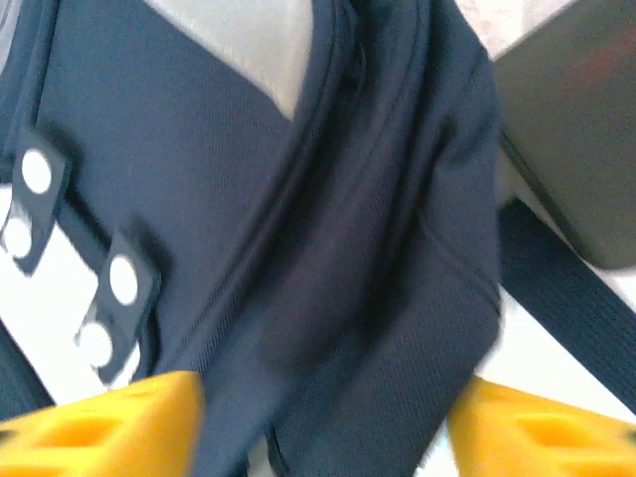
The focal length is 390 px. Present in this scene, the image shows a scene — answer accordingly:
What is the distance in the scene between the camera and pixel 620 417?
0.390 ft

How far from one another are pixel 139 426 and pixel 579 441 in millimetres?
74

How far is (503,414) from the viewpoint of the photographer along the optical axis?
0.069 meters

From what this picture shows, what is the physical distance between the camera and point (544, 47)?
112mm

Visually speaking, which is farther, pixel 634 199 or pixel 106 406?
pixel 634 199

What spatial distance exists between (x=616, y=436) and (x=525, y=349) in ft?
0.237

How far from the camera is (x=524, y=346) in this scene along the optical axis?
0.131 m

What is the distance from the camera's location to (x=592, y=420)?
0.220 feet

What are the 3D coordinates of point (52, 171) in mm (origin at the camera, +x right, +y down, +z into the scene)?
(-97, -26, 141)

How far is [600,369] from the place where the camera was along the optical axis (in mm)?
117

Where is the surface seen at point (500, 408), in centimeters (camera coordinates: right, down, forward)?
(3.3, 3.1, 7.1)

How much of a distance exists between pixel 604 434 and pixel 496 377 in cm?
7.5

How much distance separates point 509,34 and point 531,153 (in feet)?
0.160

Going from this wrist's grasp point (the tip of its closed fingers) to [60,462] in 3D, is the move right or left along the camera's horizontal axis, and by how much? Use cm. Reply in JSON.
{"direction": "left", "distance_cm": 3.9}

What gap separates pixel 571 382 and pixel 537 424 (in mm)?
70

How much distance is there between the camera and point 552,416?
6.9cm

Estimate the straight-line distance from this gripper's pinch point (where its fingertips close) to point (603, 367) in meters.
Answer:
0.089

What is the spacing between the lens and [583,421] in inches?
2.63

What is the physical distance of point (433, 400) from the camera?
87mm

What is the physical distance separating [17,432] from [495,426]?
0.079 metres

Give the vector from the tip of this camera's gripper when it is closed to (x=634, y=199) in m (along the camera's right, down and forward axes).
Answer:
(0.080, -0.046, 0.006)

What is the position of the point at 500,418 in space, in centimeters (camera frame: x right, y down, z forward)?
(3.2, 3.1, 6.8)

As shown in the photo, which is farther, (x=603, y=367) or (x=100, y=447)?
(x=603, y=367)
